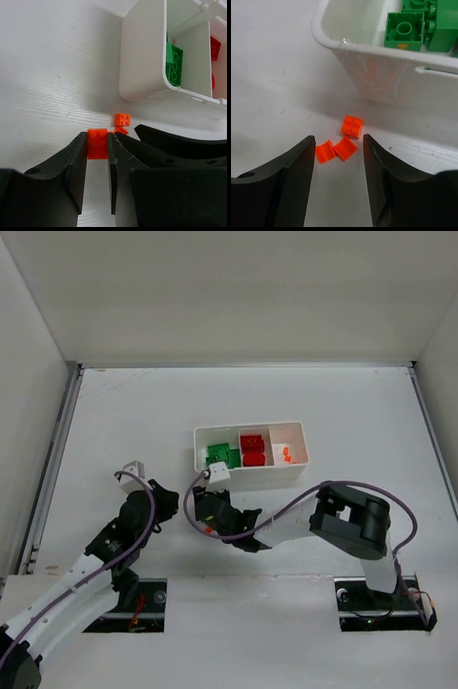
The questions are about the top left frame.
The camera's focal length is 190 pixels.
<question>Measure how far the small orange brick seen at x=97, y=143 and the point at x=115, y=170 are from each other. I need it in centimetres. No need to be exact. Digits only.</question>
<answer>7</answer>
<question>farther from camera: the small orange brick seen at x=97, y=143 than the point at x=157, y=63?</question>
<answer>Nope.</answer>
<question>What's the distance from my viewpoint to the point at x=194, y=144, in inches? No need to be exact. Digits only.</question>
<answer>8</answer>
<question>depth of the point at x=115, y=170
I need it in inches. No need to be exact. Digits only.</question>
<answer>3</answer>
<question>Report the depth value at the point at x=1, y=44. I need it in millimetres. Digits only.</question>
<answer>182</answer>
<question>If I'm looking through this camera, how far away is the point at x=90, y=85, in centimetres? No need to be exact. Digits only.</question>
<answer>23</answer>
